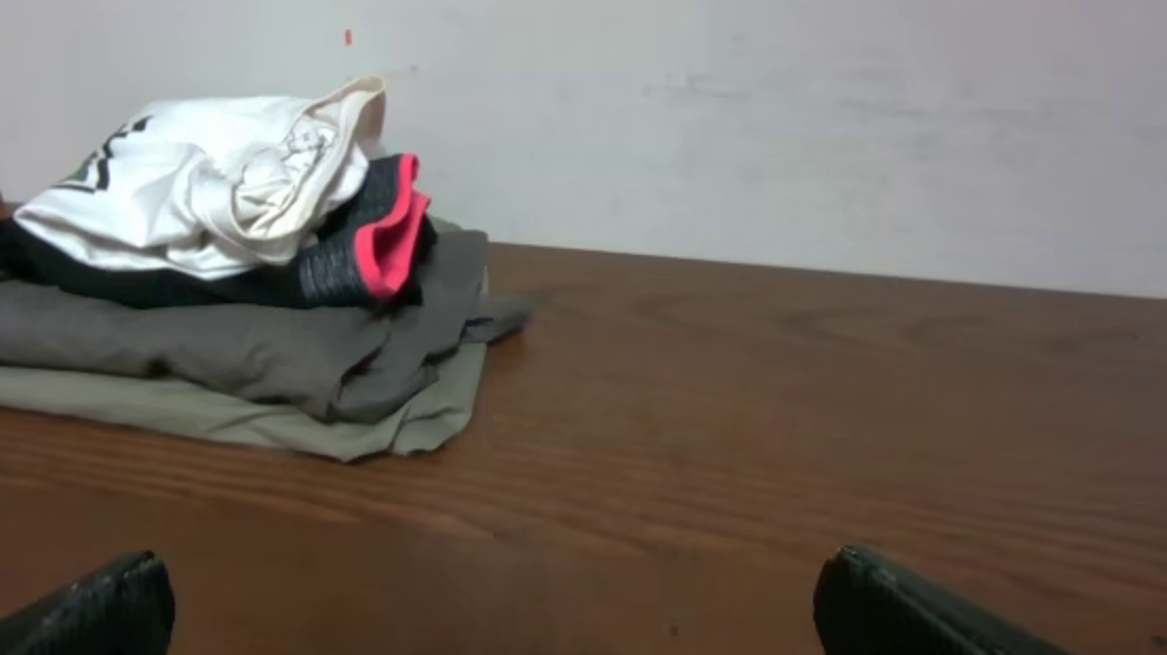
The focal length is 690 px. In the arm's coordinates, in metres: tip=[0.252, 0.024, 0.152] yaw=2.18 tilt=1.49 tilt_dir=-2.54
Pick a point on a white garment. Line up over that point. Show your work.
White garment: at (201, 196)
Where the gripper would land: below the image
Offset right in the image ≈ -0.165 m
Offset up in the image ≈ 0.311 m
Image right, in the arm's axes = (cos(yaw), sin(yaw)) = (cos(2.18), sin(2.18)) = (-0.572, 0.820)
Image up, in the arm's axes = (-sin(yaw), cos(yaw)) = (-0.820, -0.572)
Move = offset right × image right + offset up × image up = -0.165 × (-0.572, 0.820) + 0.311 × (-0.820, -0.572) = (-0.161, -0.313) m
Target = tip + move = (0.252, 0.024) + (-0.161, -0.313) = (0.091, -0.289) m
Distance to move = √((-0.161)² + (-0.313)²) = 0.352 m
Lined up already (within 0.02 m)? 0.352 ≥ 0.02, so no
